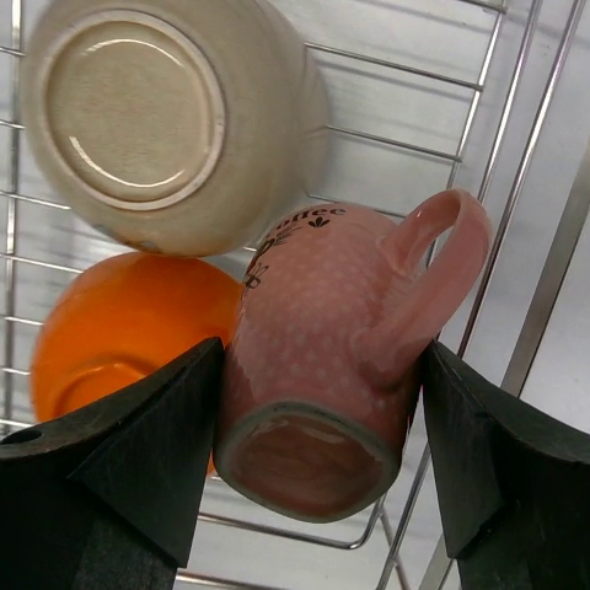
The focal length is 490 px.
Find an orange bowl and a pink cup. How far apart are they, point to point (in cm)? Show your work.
Orange bowl: at (137, 307), depth: about 19.4 cm
Pink cup: at (342, 314), depth: about 12.4 cm
Gap in the image plane: about 8.2 cm
Depth gap = 19.4 - 12.4 = 7.0 cm
Straight-line distance = sqrt(gap in the image plane^2 + depth gap^2) = sqrt(8.2^2 + 7.0^2) = 10.8 cm
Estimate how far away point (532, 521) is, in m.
0.06
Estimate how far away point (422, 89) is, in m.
0.23
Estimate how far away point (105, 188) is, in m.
0.16
